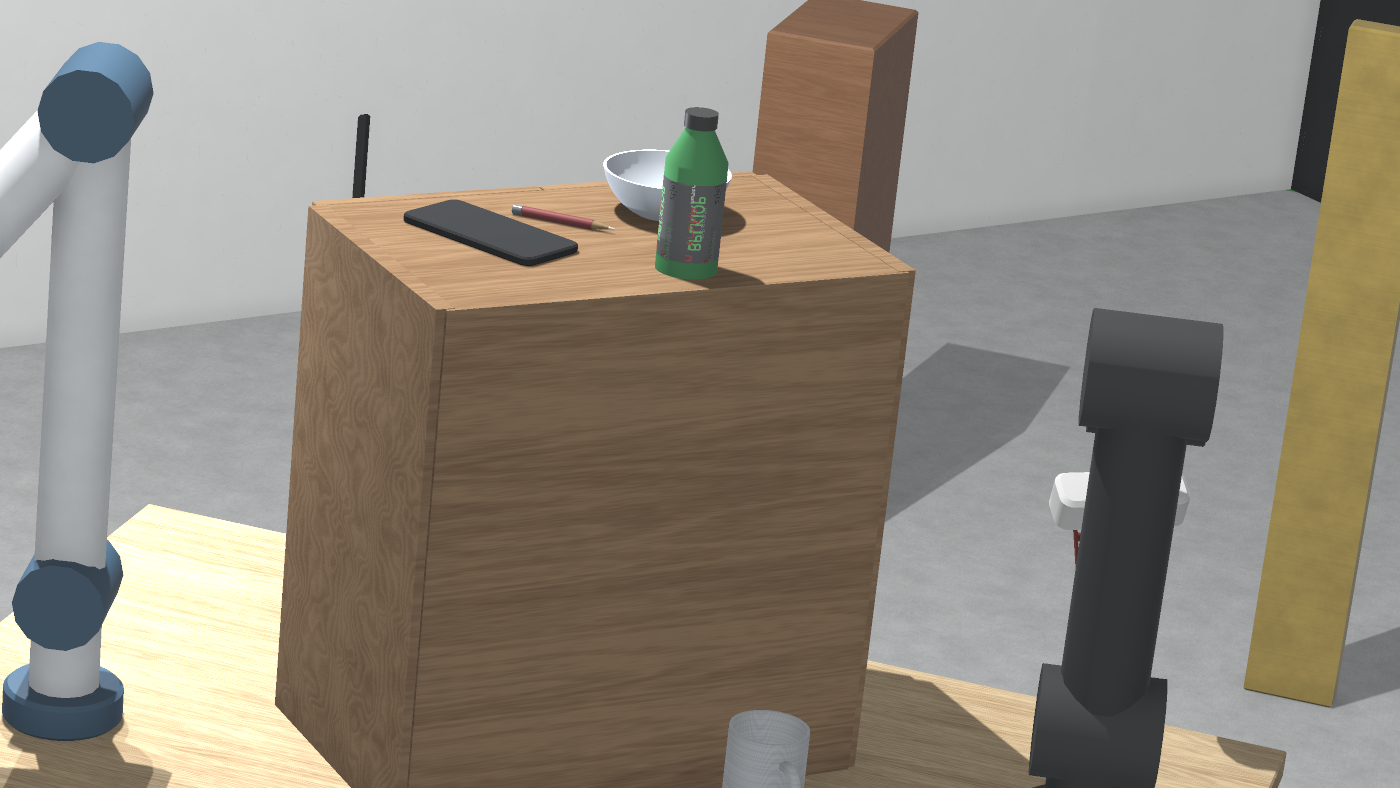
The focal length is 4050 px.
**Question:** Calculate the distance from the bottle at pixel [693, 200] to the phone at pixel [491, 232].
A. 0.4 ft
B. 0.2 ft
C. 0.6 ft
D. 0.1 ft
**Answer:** C.

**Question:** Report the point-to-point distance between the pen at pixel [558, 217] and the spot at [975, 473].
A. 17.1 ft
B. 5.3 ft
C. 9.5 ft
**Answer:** C.

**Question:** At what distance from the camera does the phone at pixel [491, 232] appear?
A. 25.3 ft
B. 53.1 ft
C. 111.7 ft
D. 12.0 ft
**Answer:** D.

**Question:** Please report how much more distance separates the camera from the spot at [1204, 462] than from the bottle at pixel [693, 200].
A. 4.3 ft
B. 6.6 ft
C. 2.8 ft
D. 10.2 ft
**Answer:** D.

